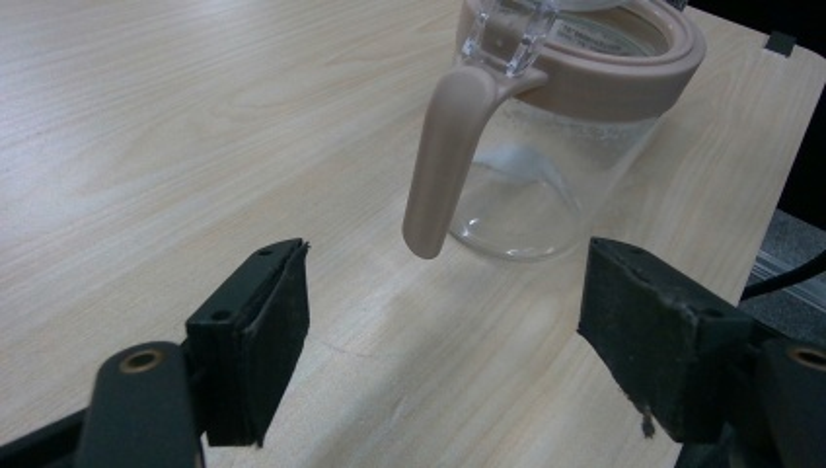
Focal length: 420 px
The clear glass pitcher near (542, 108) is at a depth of 4.9in.
